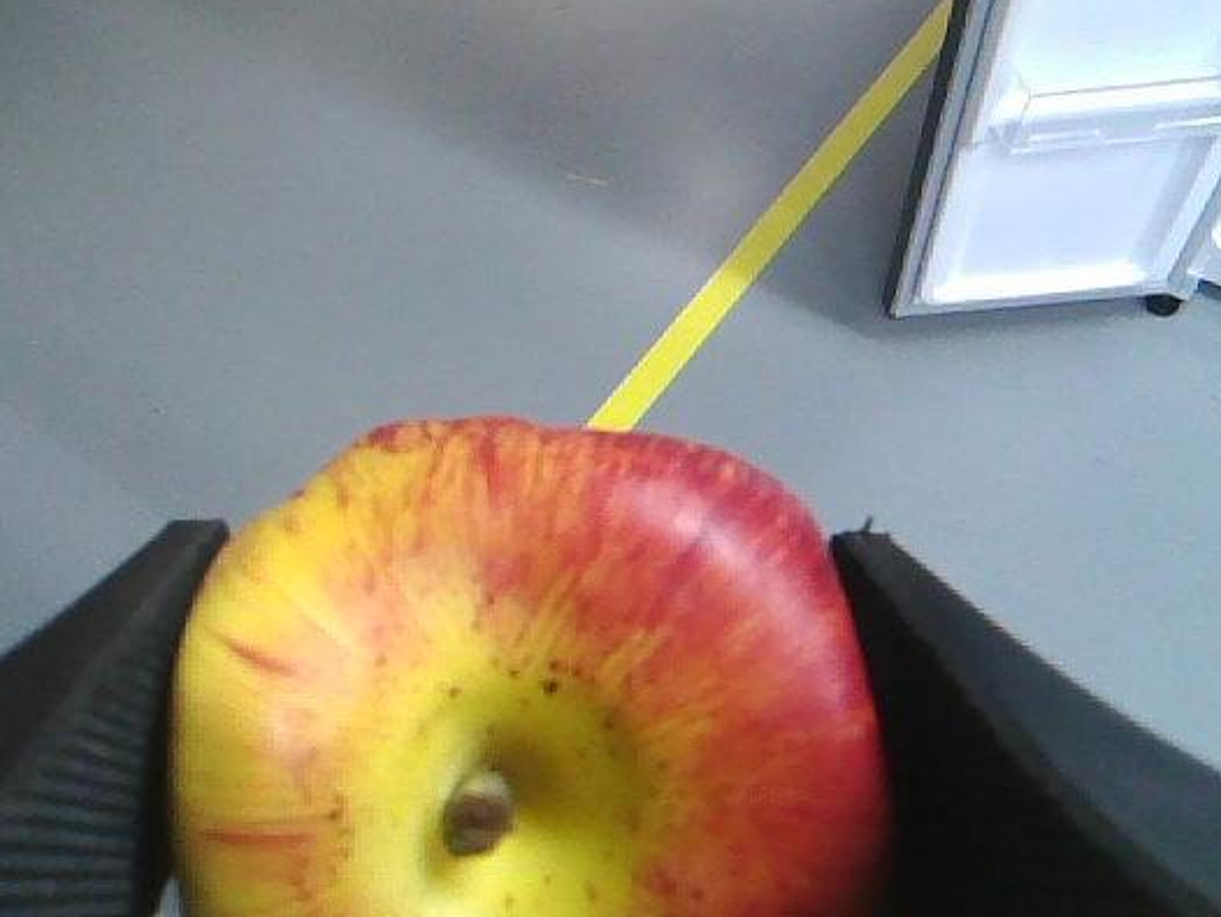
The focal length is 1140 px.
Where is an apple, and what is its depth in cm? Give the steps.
Pixel: (525, 667)
Edges: (179, 667), (862, 667)
Size in pixels = 862 − 179 = 683 px
Physical size ≈ 5.8 cm
Depth = focal length × physical size ÷ size in pixels = 1140 × 5.8 ÷ 683 = 9.7 cm
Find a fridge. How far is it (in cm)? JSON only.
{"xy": [1099, 161], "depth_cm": 134.6}
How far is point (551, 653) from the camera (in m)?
0.099
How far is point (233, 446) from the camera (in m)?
1.565
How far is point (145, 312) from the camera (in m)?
1.742
